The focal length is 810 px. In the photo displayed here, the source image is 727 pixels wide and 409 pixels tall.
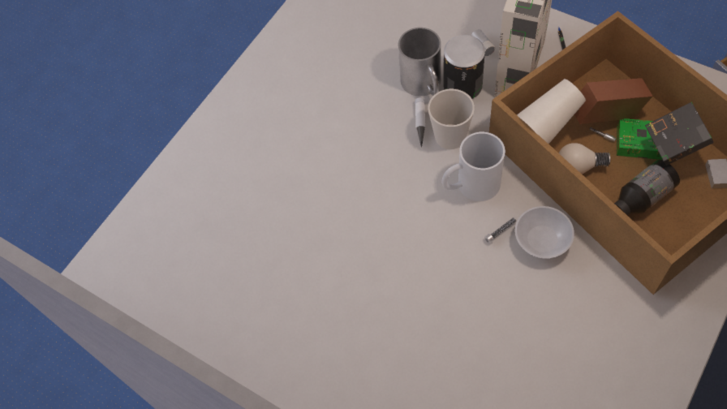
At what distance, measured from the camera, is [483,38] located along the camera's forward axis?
1.56 metres

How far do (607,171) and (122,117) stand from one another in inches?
68.86

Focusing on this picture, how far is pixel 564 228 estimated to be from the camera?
1366 millimetres

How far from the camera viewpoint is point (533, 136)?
1.34 meters

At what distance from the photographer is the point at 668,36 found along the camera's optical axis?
8.632 feet

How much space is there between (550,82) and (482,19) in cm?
24.5

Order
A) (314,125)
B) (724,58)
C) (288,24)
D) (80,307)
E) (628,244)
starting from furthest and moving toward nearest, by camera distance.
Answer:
(724,58), (288,24), (314,125), (628,244), (80,307)

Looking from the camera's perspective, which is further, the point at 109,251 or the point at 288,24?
the point at 288,24

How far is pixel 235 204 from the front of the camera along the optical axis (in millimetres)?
1460

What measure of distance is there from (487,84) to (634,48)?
0.896 ft

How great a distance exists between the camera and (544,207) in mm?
1372

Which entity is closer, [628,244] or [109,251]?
[628,244]

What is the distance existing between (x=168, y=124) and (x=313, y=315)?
1.46 m

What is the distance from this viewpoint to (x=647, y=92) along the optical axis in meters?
1.41

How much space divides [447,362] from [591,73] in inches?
24.90

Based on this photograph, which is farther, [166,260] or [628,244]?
[166,260]

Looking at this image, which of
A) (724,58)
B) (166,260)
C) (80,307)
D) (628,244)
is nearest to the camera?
(80,307)

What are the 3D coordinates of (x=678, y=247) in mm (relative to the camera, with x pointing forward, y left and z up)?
(1346, -526, -72)

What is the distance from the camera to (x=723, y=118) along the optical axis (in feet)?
4.50

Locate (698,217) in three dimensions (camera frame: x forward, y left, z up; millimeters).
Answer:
(1370, -569, -21)

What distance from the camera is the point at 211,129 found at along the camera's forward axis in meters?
1.54

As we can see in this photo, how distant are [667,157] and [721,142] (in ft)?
0.48

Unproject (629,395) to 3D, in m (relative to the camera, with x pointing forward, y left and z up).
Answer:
(1.238, -0.408, -0.293)
